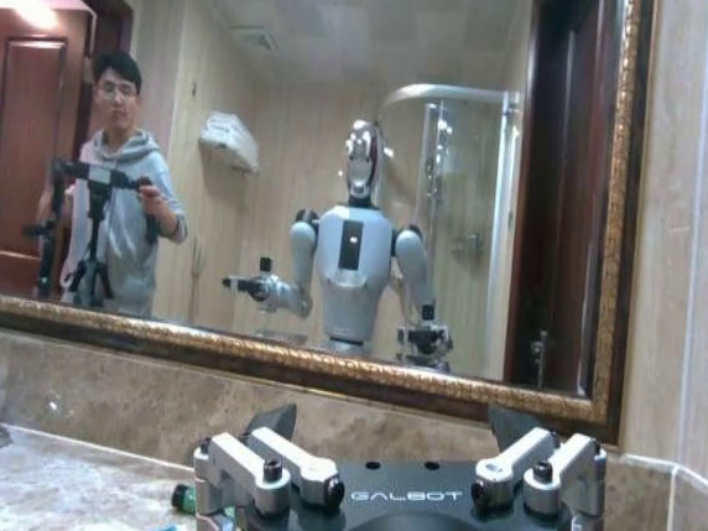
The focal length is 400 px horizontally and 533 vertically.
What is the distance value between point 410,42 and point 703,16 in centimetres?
223.5

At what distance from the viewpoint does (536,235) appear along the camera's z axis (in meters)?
1.671

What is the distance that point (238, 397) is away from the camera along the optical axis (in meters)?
0.673

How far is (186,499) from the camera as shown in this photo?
0.544 meters

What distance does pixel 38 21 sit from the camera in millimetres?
2313

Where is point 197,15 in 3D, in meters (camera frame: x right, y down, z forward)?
(-0.940, -1.127, 2.497)

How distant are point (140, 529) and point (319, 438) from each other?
0.843 ft

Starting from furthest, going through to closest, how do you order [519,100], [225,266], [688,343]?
[225,266]
[519,100]
[688,343]

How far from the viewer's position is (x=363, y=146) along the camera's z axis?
1.479 m

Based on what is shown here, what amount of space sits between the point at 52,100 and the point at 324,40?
1.600m

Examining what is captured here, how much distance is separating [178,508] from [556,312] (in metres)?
1.393

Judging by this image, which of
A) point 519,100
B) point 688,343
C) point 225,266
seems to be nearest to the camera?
point 688,343

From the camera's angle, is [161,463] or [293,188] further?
[293,188]

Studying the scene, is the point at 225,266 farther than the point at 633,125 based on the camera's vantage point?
Yes

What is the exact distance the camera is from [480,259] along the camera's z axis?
101.75 inches

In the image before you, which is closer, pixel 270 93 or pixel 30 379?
pixel 30 379

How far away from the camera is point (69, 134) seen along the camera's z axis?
2.210 meters

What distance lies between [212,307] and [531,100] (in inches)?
87.17

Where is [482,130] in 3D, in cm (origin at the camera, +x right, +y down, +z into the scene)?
(76.3, -60.1, 238.1)

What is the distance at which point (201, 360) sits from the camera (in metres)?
0.686

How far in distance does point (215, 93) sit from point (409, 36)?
1.301 meters

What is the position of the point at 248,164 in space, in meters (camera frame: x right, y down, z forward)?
(-0.729, -0.524, 2.836)

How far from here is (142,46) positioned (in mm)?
2371
